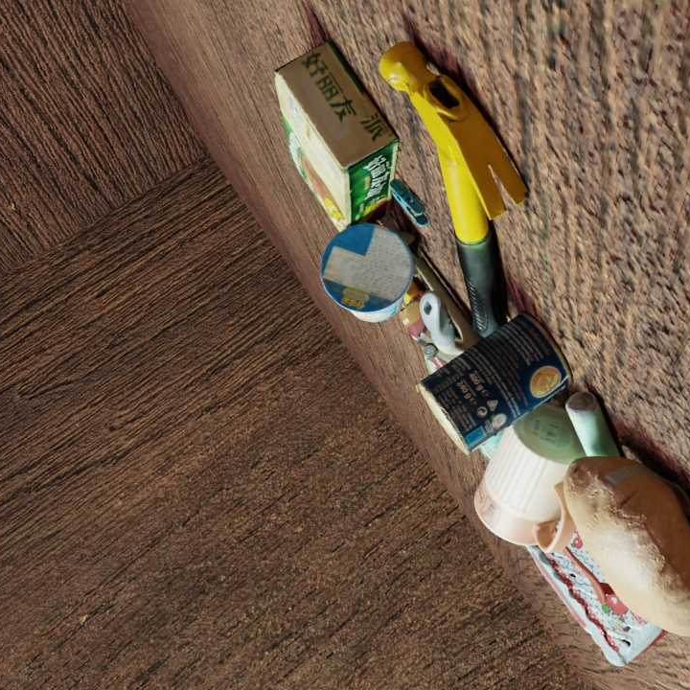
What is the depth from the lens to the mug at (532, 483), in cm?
78.7
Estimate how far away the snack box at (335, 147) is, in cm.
88.0
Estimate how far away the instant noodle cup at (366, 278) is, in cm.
97.1
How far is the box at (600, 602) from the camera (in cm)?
97.8
